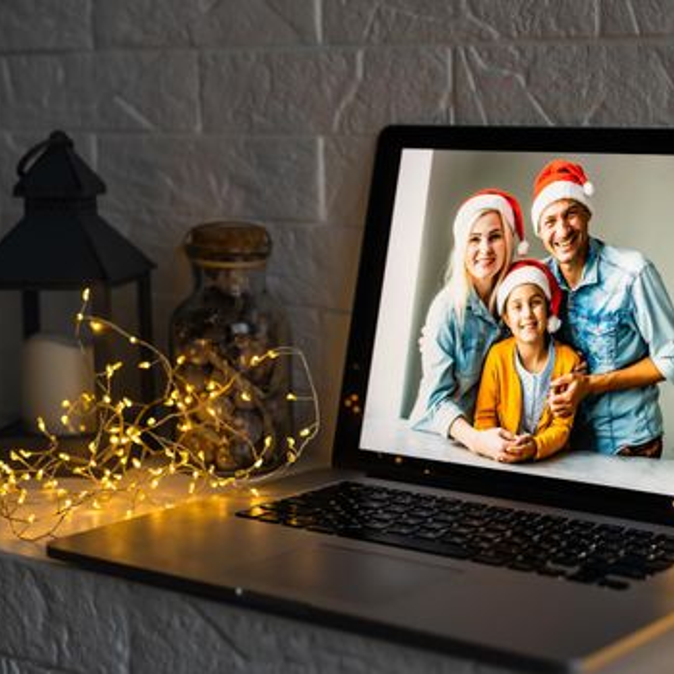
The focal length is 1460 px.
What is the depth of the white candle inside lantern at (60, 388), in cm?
149.4
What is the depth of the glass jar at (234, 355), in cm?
144.4
